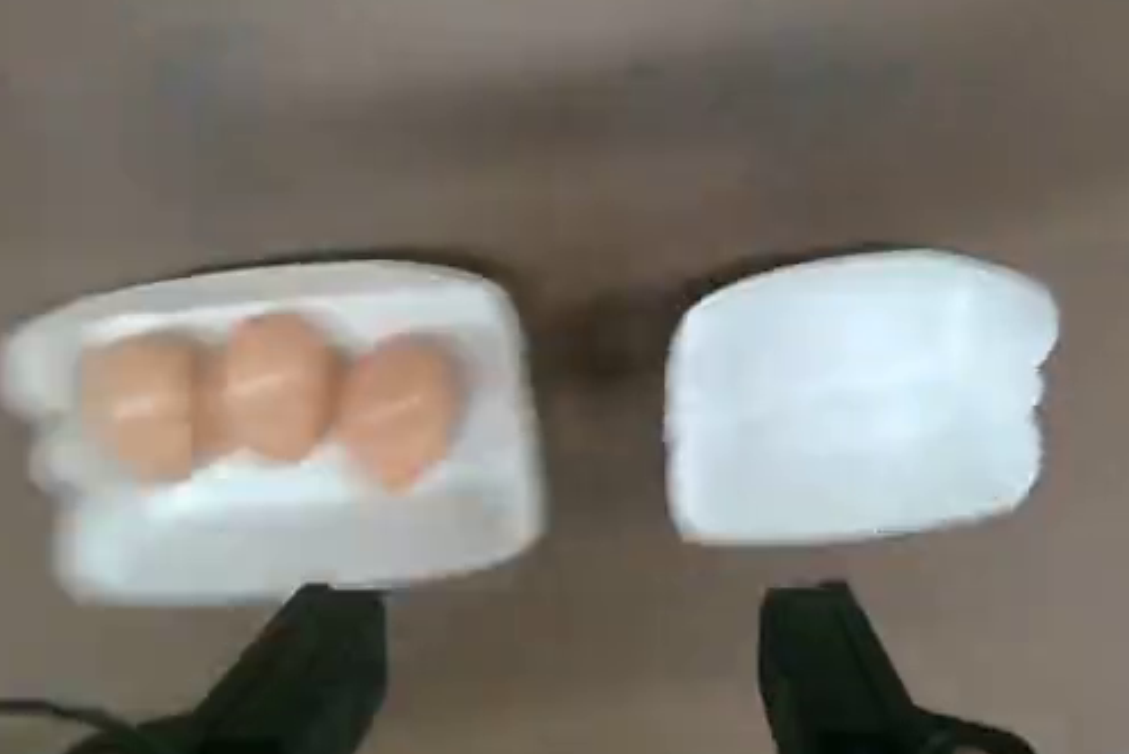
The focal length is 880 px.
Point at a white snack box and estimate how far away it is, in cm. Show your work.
Pixel: (856, 392)
Opposite edges: (666, 408), (1043, 385)
Size in pixels = √((1043 - 666)² + (408 - 385)²) = 378 px
Real size ≈ 14.6 cm
Distance = focal length · real size / size in pixels = 880 · 14.6 / 378 = 34.0 cm
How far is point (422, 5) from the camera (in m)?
0.298
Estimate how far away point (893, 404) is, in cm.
33.9
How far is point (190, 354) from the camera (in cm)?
30.9
